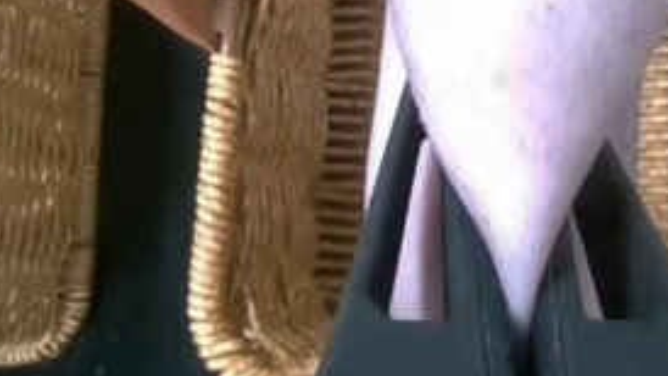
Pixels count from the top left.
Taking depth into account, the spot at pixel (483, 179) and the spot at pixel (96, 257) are 9.1 in apart.
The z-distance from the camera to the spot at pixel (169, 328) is 10.9 in.
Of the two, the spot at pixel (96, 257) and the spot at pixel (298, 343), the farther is the spot at pixel (96, 257).
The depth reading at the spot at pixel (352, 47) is 10.0 in.
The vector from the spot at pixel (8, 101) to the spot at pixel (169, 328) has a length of 3.5 in.
